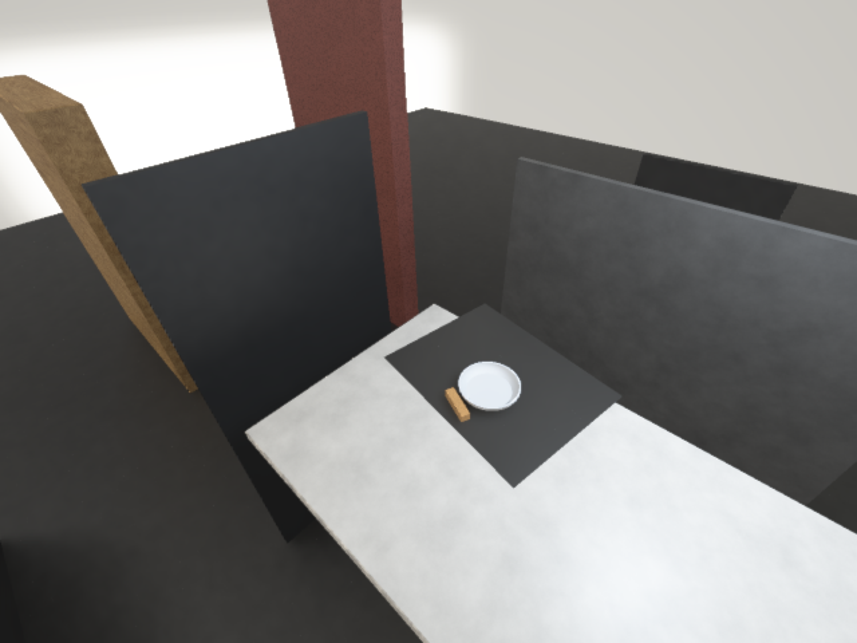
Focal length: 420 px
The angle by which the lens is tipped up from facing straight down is 50°.
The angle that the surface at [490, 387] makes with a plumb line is 90°.
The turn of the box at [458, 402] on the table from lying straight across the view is 67°.
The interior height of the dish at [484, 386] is 20 mm.
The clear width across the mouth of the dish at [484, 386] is 124 mm.
